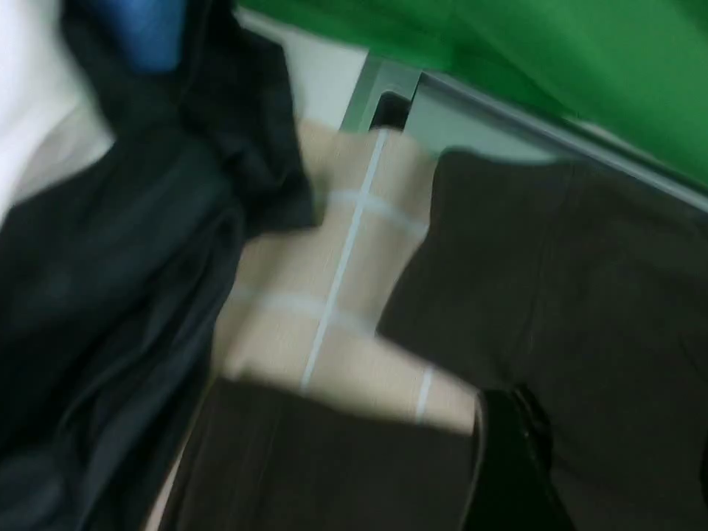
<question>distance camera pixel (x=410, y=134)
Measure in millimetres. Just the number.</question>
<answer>253</answer>
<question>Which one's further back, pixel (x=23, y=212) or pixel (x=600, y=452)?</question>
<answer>pixel (x=600, y=452)</answer>
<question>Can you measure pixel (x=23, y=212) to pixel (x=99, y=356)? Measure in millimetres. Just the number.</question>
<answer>54</answer>
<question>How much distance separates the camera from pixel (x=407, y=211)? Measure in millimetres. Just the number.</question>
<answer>241</answer>
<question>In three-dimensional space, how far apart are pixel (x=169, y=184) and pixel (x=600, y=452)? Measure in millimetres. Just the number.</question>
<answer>173</answer>
